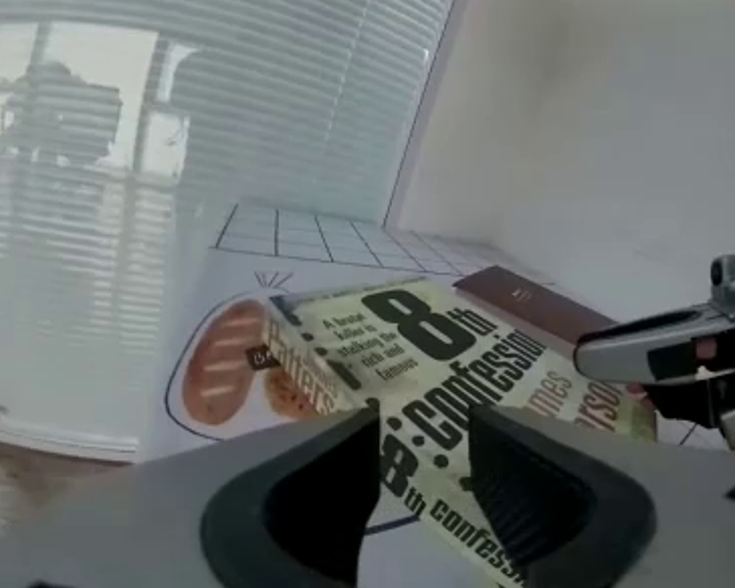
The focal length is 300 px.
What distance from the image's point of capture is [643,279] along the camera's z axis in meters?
0.378

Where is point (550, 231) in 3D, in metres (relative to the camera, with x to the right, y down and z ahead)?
(0.382, -0.129, 0.556)

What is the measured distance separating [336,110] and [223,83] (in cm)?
19.6

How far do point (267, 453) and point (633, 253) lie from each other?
58.1 cm

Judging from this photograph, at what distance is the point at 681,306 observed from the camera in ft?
1.041

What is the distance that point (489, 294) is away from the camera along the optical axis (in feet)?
1.066

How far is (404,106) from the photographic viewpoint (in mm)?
514

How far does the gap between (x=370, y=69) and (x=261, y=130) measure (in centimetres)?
22.2

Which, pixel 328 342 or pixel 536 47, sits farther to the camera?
pixel 536 47

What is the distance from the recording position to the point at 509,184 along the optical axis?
0.651m

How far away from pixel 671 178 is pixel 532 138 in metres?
0.343

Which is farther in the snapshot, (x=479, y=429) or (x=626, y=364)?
(x=626, y=364)

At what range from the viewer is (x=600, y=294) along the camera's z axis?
452 millimetres

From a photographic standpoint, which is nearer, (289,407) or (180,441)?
(180,441)

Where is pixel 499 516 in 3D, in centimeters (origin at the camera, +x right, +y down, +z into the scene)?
(3.8, 7.0, 7.8)

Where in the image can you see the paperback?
[421, 346]

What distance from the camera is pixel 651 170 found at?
0.352 meters

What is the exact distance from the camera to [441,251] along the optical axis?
1.809ft
